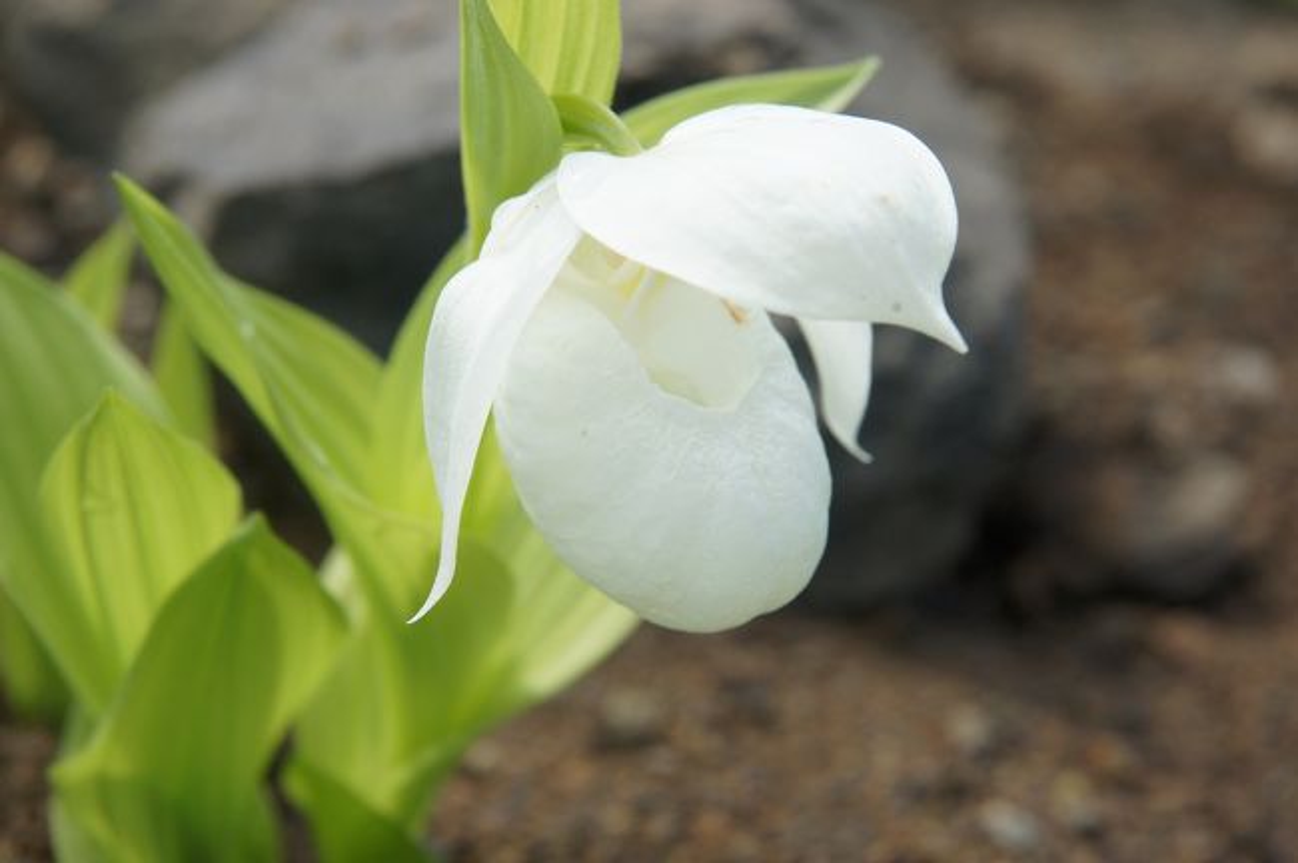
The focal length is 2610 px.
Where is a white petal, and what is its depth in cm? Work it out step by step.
Position in the image: (482, 346)
Edges: (414, 618), (542, 182)
Apparent size = sqrt((542 - 414)^2 + (618 - 182)^2) = 454 px
Real size: about 6.6 cm
Depth = focal length * real size / apparent size = 2610 * 6.6 / 454 = 37.9 cm
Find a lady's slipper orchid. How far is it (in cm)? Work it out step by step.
Position in the image: (687, 350)
Edges: (424, 610), (891, 126)
Apparent size = sqrt((891 - 424)^2 + (610 - 126)^2) = 673 px
Real size: about 9.7 cm
Depth = focal length * real size / apparent size = 2610 * 9.7 / 673 = 37.6 cm
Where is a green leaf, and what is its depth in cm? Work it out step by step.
Position in the image: (294, 394)
Edges: (122, 178), (422, 586)
Apparent size = sqrt((422 - 122)^2 + (586 - 178)^2) = 506 px
Real size: about 8.6 cm
Depth = focal length * real size / apparent size = 2610 * 8.6 / 506 = 44.4 cm
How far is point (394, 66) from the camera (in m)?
0.645
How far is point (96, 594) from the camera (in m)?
0.459
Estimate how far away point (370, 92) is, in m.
0.633
